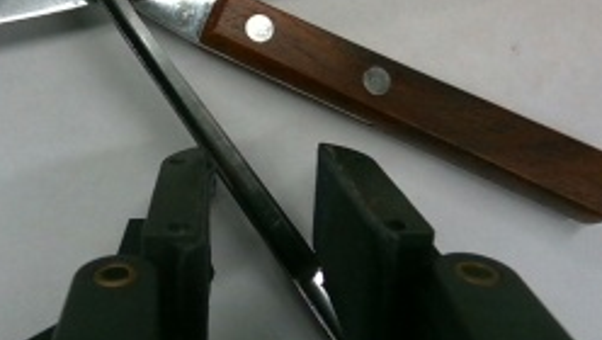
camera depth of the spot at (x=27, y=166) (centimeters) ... 10
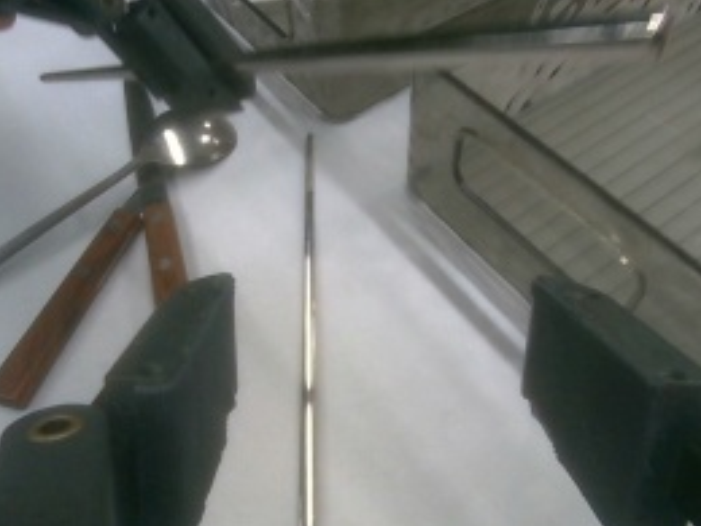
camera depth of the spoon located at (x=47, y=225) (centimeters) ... 27
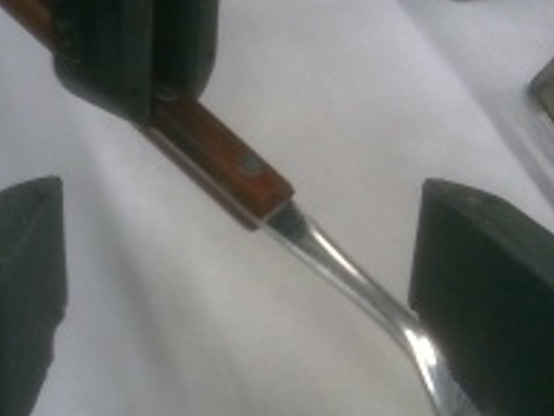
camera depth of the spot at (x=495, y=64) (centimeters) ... 27
